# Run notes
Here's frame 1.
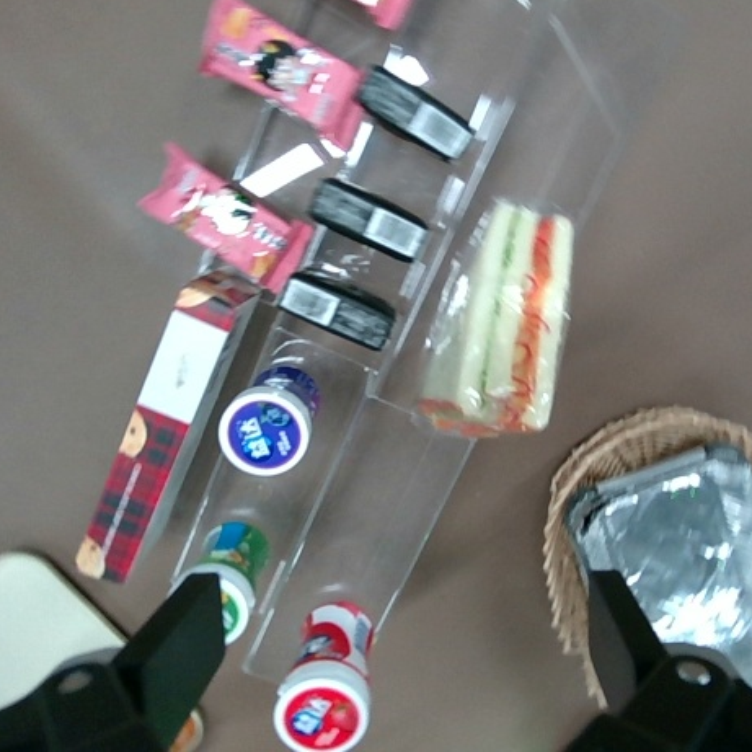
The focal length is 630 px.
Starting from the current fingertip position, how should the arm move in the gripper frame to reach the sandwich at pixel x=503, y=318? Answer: Move 1.4 in to the right, 2.1 in up and 7.4 in forward.
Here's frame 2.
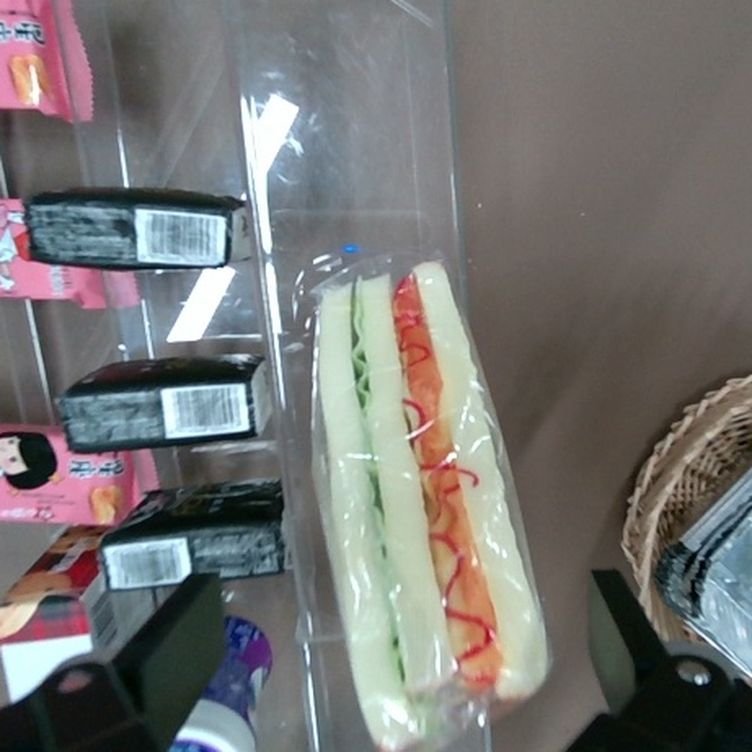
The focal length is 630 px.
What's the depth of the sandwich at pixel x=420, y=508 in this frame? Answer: The camera is 7.2 in from the sandwich at pixel x=420, y=508.
